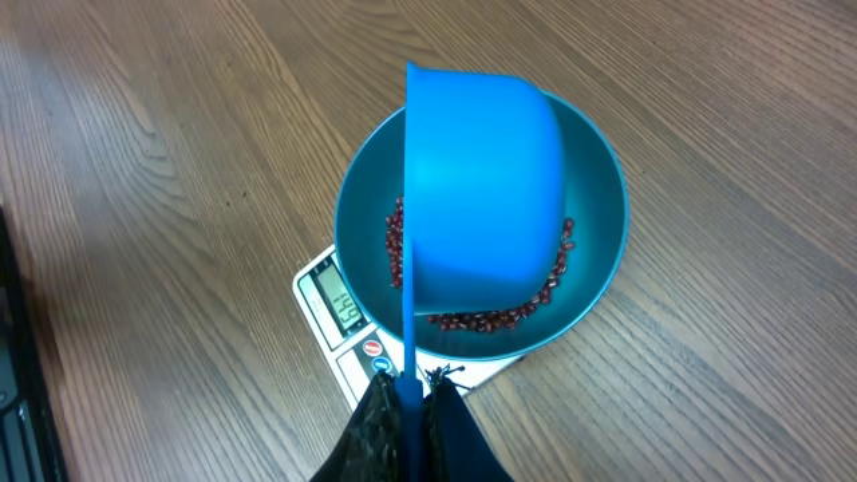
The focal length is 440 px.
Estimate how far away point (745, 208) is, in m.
0.306
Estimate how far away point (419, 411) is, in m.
0.075
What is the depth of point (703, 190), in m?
0.317
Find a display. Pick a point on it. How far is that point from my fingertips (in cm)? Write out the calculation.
Where the fingertips would meet: at (423, 398), depth ≈ 9.5 cm
Display: at (338, 301), depth ≈ 34.6 cm
Forward = object depth - fingertip depth = 34.6 - 9.5 = 25.1 cm
Right of the fingertips ≈ -6.8 cm
Down from the fingertips ≈ 1.5 cm
Total distance = √(forward² + right² + down²) = √(25.1² + (-6.8)² + 1.5²) = 26.0 cm
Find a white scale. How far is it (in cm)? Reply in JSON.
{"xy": [362, 350], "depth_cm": 32.8}
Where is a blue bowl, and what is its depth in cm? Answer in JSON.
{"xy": [596, 192], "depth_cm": 25.8}
